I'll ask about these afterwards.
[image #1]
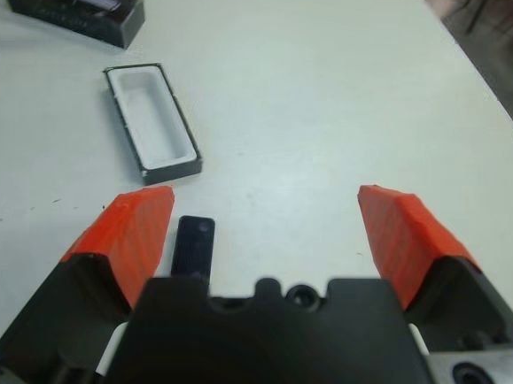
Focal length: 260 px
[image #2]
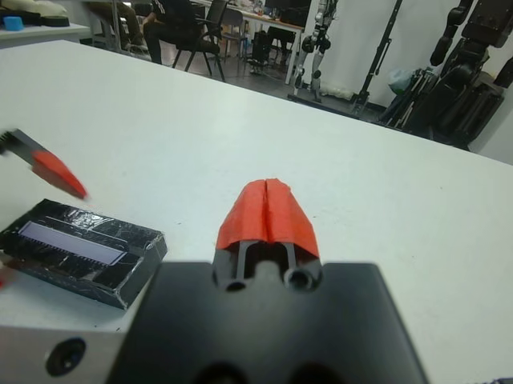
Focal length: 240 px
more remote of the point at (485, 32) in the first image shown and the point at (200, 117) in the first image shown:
the point at (485, 32) in the first image shown
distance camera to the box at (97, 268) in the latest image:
16.8 cm
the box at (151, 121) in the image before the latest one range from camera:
24.6 cm
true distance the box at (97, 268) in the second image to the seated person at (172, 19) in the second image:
325.6 cm
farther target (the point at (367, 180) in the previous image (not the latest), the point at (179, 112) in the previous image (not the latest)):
the point at (367, 180) in the previous image (not the latest)
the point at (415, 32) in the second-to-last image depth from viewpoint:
47.2 cm
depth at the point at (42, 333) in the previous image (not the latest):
5.7 cm
